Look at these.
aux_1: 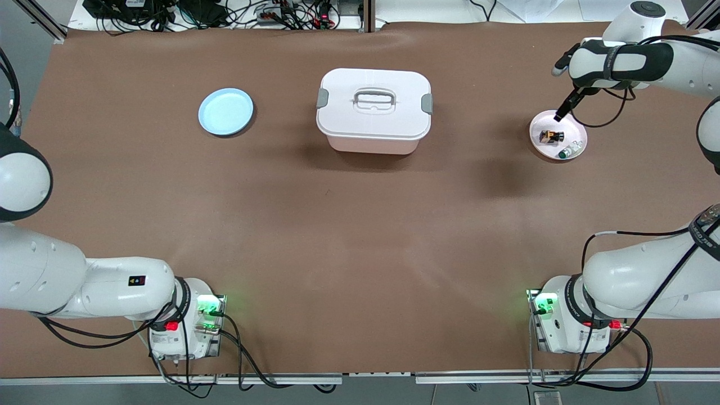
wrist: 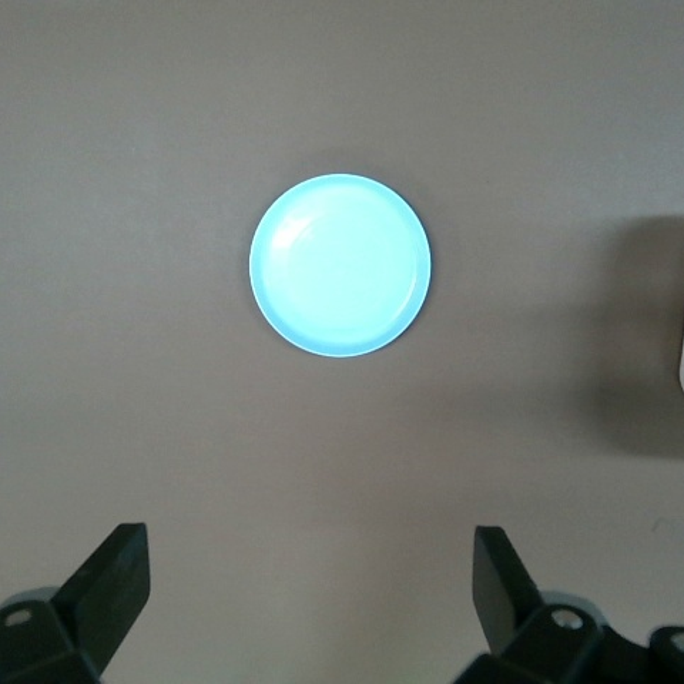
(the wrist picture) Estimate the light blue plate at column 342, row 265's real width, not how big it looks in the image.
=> I'd say 0.184 meters.
